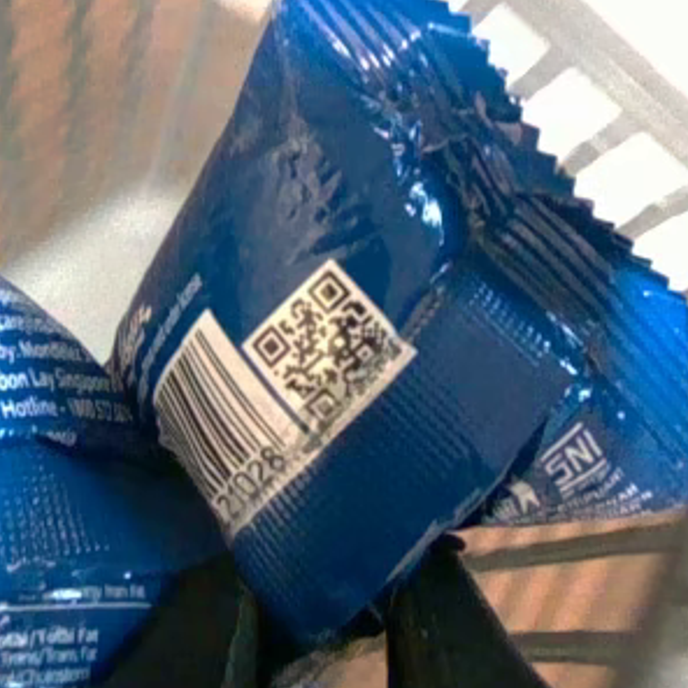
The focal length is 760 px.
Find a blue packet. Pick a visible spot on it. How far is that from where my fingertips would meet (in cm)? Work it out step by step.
Where the fingertips would meet: at (307, 549), depth ≈ 9.5 cm
Blue packet: at (414, 363), depth ≈ 7.1 cm
Forward = object depth − fingertip depth = 7.1 − 9.5 = -2.4 cm
Right of the fingertips ≈ 1.0 cm
Down from the fingertips ≈ -2.6 cm
Straight-line distance = √(forward² + right² + down²) = √((-2.4)² + 1.0² + (-2.6)²) = 3.7 cm
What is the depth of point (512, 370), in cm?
6.9
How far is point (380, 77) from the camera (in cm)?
7.8
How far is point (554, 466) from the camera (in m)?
0.072
